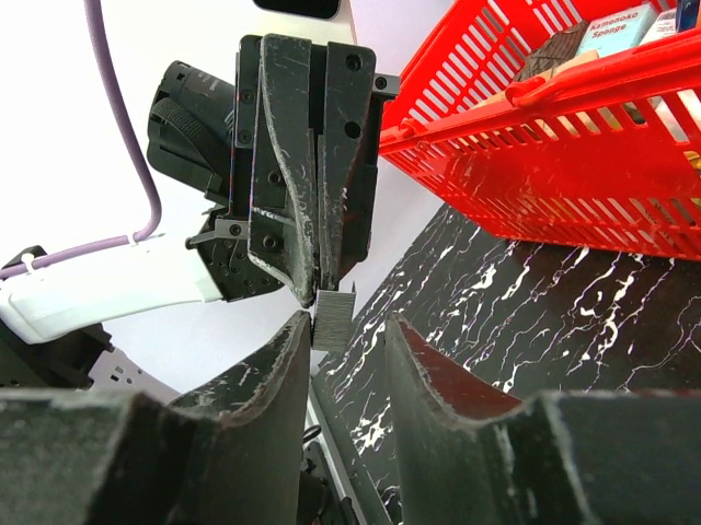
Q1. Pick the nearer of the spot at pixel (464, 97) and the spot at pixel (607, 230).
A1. spot at pixel (607, 230)

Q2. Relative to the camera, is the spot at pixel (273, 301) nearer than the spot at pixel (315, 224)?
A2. no

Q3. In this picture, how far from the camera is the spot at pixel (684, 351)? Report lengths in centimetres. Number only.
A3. 34.0

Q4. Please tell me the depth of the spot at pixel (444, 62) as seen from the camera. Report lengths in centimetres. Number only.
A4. 56.3

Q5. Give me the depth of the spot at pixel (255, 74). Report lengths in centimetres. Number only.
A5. 18.9

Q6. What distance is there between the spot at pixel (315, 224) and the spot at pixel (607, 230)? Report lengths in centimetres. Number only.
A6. 34.7

